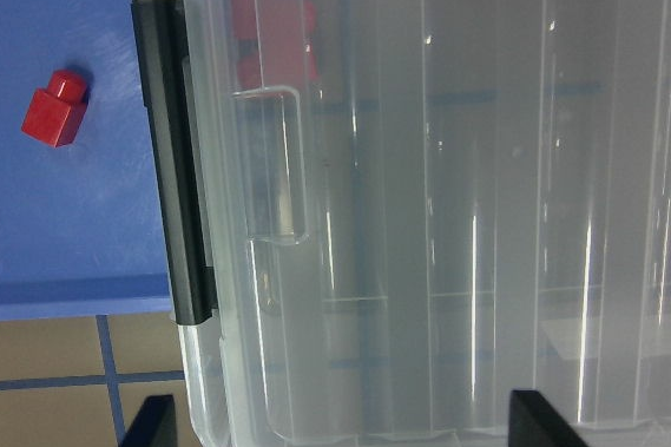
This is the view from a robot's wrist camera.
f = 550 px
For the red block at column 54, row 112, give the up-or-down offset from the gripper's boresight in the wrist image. up by 101 millimetres
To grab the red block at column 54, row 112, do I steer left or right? left
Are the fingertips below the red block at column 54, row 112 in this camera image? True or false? true
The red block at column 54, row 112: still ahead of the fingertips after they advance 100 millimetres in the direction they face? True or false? true
